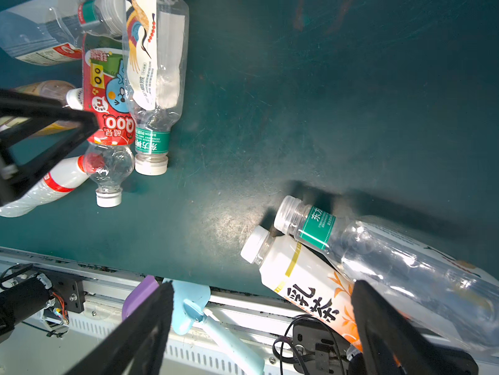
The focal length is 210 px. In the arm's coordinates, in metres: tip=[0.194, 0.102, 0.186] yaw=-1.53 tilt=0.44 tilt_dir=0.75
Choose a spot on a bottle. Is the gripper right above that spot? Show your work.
Bottle: at (156, 32)
Where the gripper would land: (295, 203)
Gap right in the image: about -0.149 m
Gap up in the image: about 0.173 m
Image right, in the arm's axes = (cos(yaw), sin(yaw)) = (cos(-1.53), sin(-1.53)) = (0.041, -0.999)
Image up, in the arm's axes = (-sin(yaw), cos(yaw)) = (0.999, 0.041)
Move = gap right * image right + gap up * image up = -0.149 * (0.041, -0.999) + 0.173 * (0.999, 0.041) = (0.167, 0.156) m
New position = tip + move = (0.194, 0.102) + (0.167, 0.156) = (0.361, 0.258) m
Length of the move = sqrt(0.167^2 + 0.156^2) = 0.229 m
Lined up (within 0.02 m)? 0.229 >= 0.02, so no
